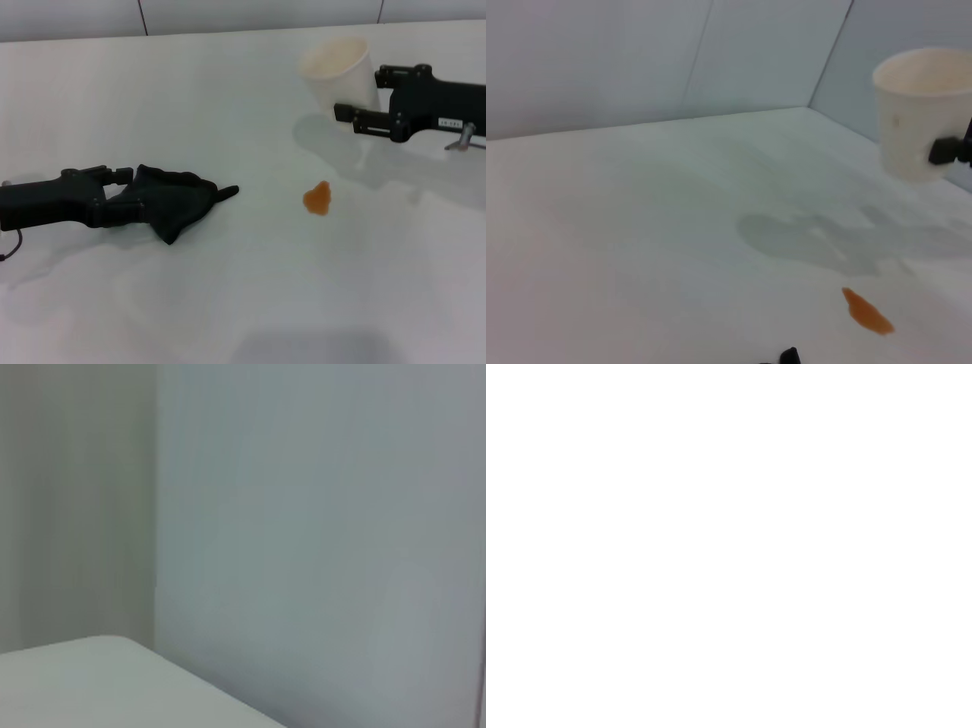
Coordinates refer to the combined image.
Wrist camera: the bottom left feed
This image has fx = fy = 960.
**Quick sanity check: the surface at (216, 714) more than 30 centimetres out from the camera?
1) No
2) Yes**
2)

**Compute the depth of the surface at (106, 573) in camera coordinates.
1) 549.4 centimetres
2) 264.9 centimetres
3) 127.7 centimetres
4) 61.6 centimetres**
3)

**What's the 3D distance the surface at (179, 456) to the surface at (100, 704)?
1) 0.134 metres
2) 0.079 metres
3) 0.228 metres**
3)

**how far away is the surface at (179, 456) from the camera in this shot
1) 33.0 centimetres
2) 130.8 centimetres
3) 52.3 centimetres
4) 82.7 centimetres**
4)

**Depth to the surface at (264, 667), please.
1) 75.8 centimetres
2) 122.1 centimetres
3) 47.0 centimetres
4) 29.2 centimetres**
1)

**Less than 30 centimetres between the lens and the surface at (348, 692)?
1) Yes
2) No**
2)

